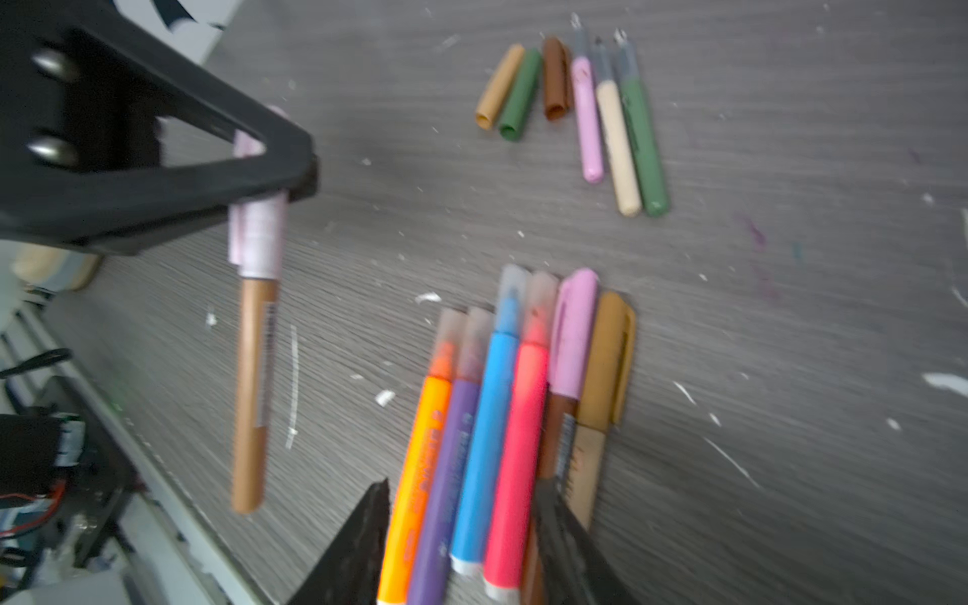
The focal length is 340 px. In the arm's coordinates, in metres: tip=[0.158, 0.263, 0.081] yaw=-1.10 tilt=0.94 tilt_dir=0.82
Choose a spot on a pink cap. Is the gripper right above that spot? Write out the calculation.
Pink cap: at (580, 288)
Spot straight below the gripper: (520, 484)
Error right in the picture ~ 0.034 m
Error up in the picture ~ 0.080 m
Picture right, in the arm's axes = (cos(yaw), sin(yaw)) = (cos(-1.10), sin(-1.10)) = (0.454, -0.891)
Picture up, in the arm's axes = (-sin(yaw), cos(yaw)) = (0.891, 0.454)
Move = error right * picture right + error up * picture up = 0.034 * (0.454, -0.891) + 0.080 * (0.891, 0.454) = (0.087, 0.006) m
Target = tip + move = (0.158, 0.263) + (0.087, 0.006) = (0.245, 0.269) m
Length of the move = sqrt(0.087**2 + 0.006**2) = 0.087 m
Lined up (within 0.02 m)? 0.087 >= 0.02, so no
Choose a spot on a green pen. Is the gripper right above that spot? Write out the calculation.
Green pen: at (650, 175)
Spot straight below the gripper: (520, 484)
Error right in the picture ~ 0.075 m
Error up in the picture ~ 0.135 m
Picture right, in the arm's axes = (cos(yaw), sin(yaw)) = (cos(-1.10), sin(-1.10)) = (0.454, -0.891)
Picture up, in the arm's axes = (-sin(yaw), cos(yaw)) = (0.891, 0.454)
Move = error right * picture right + error up * picture up = 0.075 * (0.454, -0.891) + 0.135 * (0.891, 0.454) = (0.154, -0.006) m
Target = tip + move = (0.158, 0.263) + (0.154, -0.006) = (0.312, 0.257) m
Length of the move = sqrt(0.154**2 + (-0.006)**2) = 0.154 m
Lined up (within 0.02 m)? 0.154 >= 0.02, so no
